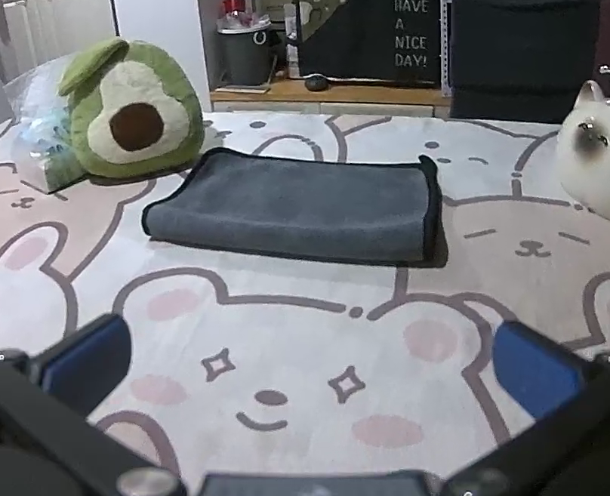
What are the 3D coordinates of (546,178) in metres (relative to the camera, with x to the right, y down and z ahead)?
(0.292, -0.080, 0.630)

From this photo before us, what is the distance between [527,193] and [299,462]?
41.6 cm

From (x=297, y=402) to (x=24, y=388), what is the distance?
33.5 centimetres

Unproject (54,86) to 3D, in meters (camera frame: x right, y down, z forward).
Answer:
(-0.338, -0.210, 0.679)

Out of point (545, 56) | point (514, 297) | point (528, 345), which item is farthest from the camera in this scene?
point (545, 56)

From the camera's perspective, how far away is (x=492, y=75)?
129.6cm

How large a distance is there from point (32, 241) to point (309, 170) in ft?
1.119

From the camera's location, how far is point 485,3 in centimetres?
119.6

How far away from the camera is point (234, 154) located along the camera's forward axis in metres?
0.708

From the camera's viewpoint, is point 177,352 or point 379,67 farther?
point 379,67

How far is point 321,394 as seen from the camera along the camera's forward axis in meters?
0.403

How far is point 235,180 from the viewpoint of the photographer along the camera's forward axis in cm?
65.7

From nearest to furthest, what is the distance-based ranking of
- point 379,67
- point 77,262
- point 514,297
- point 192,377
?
point 192,377
point 514,297
point 77,262
point 379,67

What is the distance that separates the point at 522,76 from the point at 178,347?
1.169 m

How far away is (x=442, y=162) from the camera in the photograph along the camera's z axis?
2.243 ft

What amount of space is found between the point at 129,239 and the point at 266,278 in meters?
0.171

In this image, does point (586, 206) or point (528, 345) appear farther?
point (586, 206)

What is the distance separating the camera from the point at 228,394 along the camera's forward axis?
0.408 m

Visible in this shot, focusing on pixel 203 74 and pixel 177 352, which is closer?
pixel 177 352

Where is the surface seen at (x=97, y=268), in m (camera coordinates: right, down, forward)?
(-0.211, 0.024, 0.546)

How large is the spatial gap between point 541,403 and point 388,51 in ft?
7.573

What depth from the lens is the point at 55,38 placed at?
246.2 cm

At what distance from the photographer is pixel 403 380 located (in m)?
0.406
